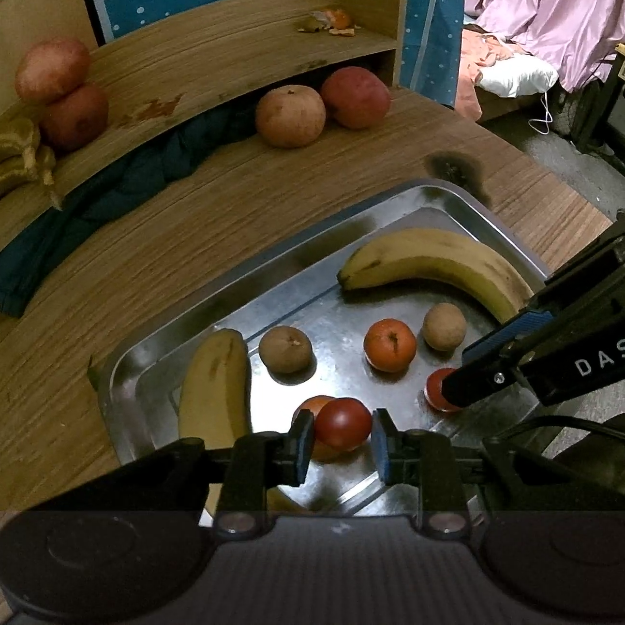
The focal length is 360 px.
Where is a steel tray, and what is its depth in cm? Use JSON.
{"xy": [290, 285], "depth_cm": 23.5}
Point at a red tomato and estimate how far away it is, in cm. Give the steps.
Pixel: (343, 423)
Edge pixels: (332, 447), (356, 399)
Apparent size = sqrt((356 - 332)^2 + (447 - 399)^2) = 54 px
True size ≈ 2.4 cm
Distance = focal length * true size / apparent size = 360 * 2.4 / 54 = 16.0 cm
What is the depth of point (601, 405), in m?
0.91
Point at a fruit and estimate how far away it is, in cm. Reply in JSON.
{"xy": [453, 259], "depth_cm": 21.1}
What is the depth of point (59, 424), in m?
0.19
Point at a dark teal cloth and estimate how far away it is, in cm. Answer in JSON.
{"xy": [128, 182], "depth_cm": 25.4}
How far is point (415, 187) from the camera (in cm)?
26.1
